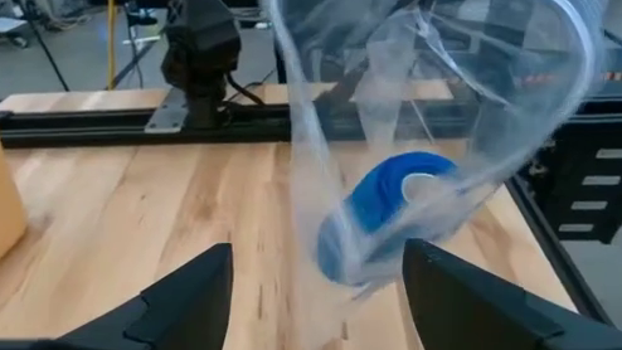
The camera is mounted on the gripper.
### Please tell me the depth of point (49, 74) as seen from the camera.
292.9 cm

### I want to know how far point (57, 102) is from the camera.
65.6 cm

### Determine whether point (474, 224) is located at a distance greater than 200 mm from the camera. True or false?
True

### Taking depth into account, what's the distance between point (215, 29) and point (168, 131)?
15.5 cm

